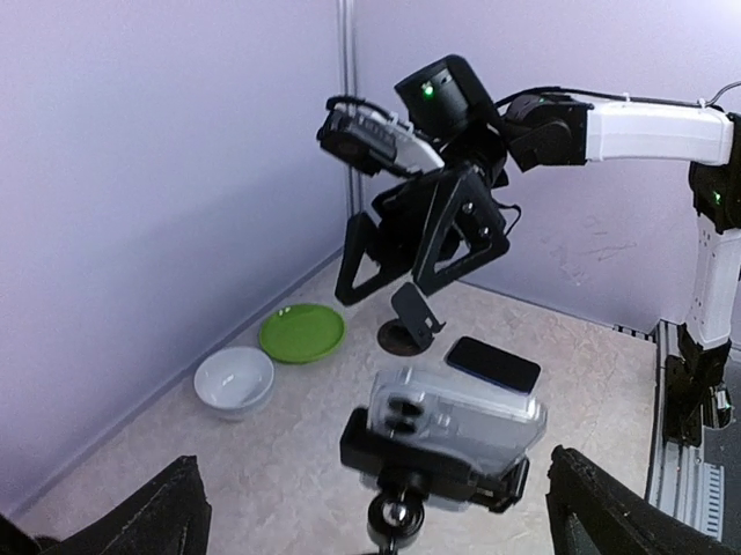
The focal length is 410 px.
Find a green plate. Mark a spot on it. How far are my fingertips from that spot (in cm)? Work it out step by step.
Where the fingertips would meet: at (376, 480), depth ≈ 9.4 cm
Green plate: at (299, 334), depth ≈ 69.9 cm
Ahead = object depth − fingertip depth = 69.9 − 9.4 = 60.5 cm
Right of the fingertips ≈ -12.7 cm
Down from the fingertips ≈ 4.8 cm
Total distance = √(ahead² + right² + down²) = √(60.5² + (-12.7)² + 4.8²) = 62.0 cm
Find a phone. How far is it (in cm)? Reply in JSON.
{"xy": [498, 367], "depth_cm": 62.1}
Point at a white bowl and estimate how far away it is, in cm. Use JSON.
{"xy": [233, 382], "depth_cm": 57.7}
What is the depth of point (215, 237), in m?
0.650
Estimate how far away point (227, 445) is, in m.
0.513
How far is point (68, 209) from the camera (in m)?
0.414
